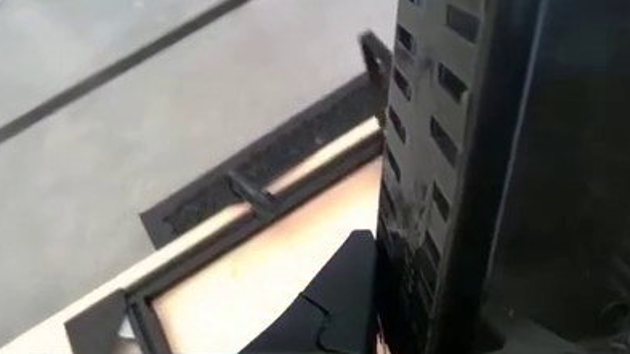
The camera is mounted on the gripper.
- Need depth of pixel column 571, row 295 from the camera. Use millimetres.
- Around 163 mm.
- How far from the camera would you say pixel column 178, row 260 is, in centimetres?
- Around 52.1 cm.
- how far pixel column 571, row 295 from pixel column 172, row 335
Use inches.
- Around 16.2 in.
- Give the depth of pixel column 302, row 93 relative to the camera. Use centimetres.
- Around 171.5 cm.
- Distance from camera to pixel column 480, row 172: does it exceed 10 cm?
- Nope.
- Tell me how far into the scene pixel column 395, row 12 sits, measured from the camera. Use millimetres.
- Around 1818 mm.
